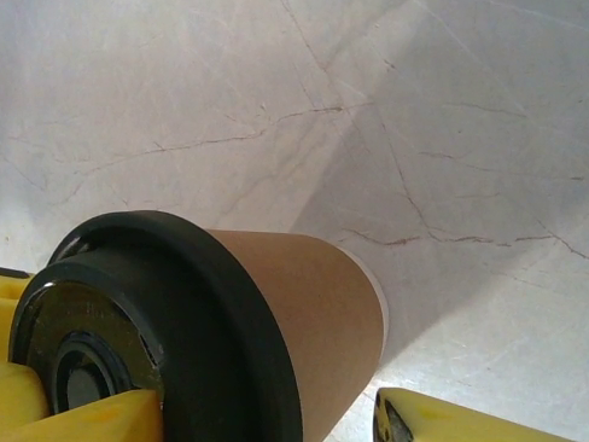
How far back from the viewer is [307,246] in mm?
155

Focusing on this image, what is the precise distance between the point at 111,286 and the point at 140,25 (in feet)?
0.60

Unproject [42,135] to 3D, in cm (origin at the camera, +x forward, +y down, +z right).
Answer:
(28.8, -5.4, -15.9)

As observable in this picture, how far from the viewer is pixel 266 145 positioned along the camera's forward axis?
0.20m

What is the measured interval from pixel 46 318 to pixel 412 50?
5.46 inches

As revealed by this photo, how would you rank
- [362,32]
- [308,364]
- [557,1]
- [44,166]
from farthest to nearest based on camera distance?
[44,166]
[362,32]
[557,1]
[308,364]

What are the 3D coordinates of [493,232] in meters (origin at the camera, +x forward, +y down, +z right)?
(0.153, 0.004, 0.062)

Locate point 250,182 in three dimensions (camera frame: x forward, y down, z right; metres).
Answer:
(0.203, -0.016, -0.019)

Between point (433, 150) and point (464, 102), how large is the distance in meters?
0.02

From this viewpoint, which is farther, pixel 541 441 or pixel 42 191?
pixel 42 191

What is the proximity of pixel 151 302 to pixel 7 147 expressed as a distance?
0.946ft

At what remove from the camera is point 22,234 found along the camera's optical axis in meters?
0.31

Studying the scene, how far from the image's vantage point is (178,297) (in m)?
0.09

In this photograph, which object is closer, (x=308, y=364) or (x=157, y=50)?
(x=308, y=364)

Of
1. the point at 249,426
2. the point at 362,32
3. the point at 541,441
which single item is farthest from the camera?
the point at 362,32

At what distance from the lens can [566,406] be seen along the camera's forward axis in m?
0.14

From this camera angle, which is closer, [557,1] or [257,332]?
[257,332]

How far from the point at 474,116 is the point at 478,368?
81 mm

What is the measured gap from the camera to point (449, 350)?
6.38 inches

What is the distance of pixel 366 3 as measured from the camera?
0.17 metres

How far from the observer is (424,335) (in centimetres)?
16.6

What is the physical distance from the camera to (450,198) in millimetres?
159
